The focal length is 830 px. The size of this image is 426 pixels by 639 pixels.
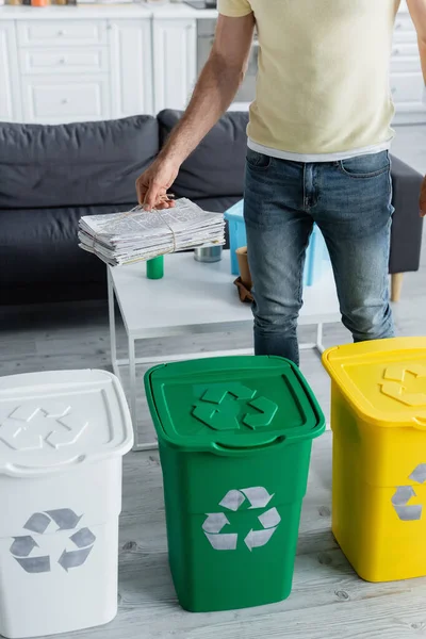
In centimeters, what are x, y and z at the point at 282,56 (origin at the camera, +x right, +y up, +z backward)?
(15, 55, -174)

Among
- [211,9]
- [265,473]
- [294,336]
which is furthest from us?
[211,9]

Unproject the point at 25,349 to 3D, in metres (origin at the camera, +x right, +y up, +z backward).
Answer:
(-0.66, -0.11, -2.89)

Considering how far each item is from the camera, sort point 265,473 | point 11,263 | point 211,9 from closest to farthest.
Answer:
point 265,473
point 11,263
point 211,9

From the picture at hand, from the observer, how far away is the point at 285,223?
1.90 metres

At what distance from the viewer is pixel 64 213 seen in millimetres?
3066

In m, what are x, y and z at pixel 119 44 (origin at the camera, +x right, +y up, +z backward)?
(-0.57, 1.69, -5.07)

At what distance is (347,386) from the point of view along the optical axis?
1688 millimetres

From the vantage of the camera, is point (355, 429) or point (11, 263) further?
point (11, 263)

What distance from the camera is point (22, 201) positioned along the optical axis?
3105mm

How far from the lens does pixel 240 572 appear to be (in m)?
1.71

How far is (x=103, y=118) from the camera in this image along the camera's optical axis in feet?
17.1

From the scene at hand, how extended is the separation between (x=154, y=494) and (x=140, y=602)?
0.38 m

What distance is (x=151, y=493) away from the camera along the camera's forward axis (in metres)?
2.17

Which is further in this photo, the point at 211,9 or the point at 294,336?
the point at 211,9

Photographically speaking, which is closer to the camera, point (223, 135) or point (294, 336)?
point (294, 336)

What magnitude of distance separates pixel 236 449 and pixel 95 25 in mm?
4064

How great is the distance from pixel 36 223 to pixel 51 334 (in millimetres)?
407

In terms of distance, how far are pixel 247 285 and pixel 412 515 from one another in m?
0.87

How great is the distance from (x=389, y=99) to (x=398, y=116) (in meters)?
4.51

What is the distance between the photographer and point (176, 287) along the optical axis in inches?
96.8

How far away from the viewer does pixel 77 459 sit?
1.49 metres

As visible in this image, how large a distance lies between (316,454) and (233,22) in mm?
1168
